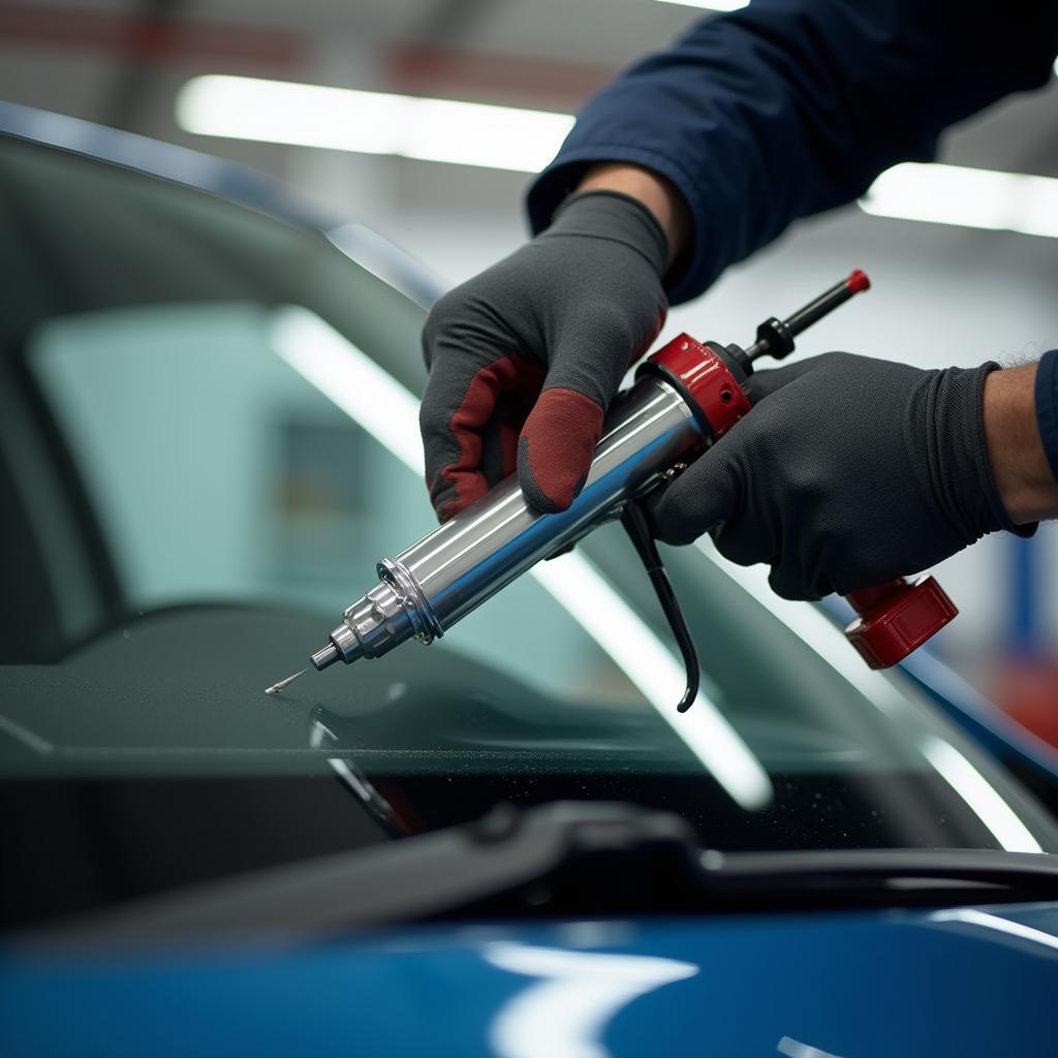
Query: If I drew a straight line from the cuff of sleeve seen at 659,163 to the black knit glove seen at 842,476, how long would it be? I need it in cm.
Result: 19.4 centimeters
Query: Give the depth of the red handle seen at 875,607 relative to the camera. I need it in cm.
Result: 66.8 centimeters
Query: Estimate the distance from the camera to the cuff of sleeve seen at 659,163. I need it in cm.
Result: 76.4 centimeters
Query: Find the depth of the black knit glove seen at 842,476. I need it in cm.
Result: 64.7 centimeters
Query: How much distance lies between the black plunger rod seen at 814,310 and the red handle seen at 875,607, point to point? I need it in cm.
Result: 12.2 centimeters
